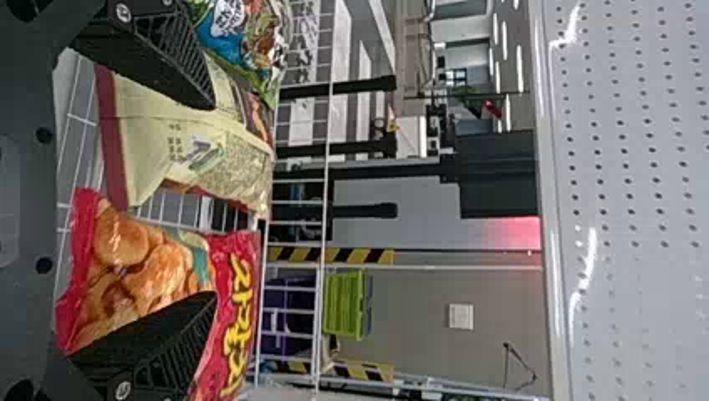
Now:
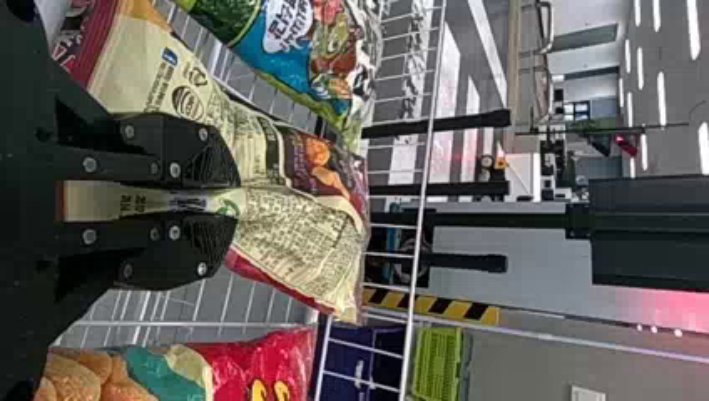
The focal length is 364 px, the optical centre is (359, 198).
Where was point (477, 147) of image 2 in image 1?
[370, 111]
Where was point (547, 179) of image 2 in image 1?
[433, 140]
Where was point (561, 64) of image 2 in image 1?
[442, 32]
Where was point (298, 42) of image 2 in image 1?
[235, 30]
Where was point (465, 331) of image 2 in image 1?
[366, 272]
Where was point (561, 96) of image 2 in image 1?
[443, 63]
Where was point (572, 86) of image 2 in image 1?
[453, 53]
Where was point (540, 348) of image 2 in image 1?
[426, 279]
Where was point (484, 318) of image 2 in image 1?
[381, 260]
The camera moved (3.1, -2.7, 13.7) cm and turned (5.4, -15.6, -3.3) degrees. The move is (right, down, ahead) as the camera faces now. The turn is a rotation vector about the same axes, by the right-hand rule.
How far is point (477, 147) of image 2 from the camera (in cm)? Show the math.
Same point in image 1: (370, 111)
Lens distortion: small
Corrected for the turn = (370, 111) rotated by (-5.4, 15.6, 3.3) degrees = (476, 147)
Parallax in x = 476 - 477 = -1 px, too small to triangulate
Depth: about 475.4 cm
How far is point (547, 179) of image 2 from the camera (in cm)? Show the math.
Same point in image 1: (433, 140)
Lens distortion: small
Corrected for the turn = (433, 140) rotated by (-5.4, 15.6, 3.3) degrees = (546, 179)
Parallax in x = 546 - 547 = -1 px, too small to triangulate
Depth: about 838.5 cm
